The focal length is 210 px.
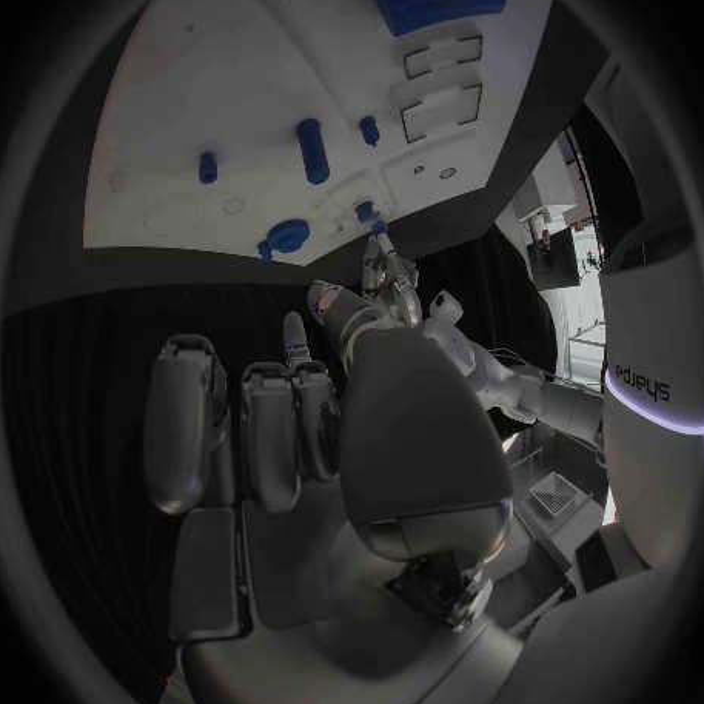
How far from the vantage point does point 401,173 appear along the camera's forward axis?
20.7 centimetres

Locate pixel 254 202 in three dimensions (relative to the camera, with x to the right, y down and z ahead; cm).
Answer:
(-10.2, -12.7, 18.2)

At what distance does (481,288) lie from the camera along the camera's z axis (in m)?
1.323

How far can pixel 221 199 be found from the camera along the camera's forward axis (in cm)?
15.4

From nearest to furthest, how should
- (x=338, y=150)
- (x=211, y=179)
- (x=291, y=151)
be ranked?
(x=211, y=179), (x=291, y=151), (x=338, y=150)

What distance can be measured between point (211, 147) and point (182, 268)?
211 millimetres

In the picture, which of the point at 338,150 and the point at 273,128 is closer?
the point at 273,128

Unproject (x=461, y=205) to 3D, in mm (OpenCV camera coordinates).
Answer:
(228, -242, 354)

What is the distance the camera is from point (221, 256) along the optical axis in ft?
0.854

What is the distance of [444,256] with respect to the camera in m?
1.374

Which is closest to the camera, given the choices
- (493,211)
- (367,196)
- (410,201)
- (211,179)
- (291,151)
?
(211,179)

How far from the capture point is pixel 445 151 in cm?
17.5

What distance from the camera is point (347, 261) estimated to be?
525mm

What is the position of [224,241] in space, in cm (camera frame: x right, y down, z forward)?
(-16.4, -11.5, 22.2)

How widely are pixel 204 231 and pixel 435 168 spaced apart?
0.925 feet

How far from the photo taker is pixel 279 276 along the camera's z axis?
17.88 inches

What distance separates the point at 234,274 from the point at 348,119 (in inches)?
12.24

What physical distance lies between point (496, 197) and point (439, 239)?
9.13 inches

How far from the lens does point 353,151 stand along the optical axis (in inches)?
6.48

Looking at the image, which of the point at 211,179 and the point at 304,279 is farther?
the point at 304,279

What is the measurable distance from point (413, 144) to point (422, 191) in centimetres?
10.4

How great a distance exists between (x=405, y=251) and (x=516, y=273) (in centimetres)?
130.1
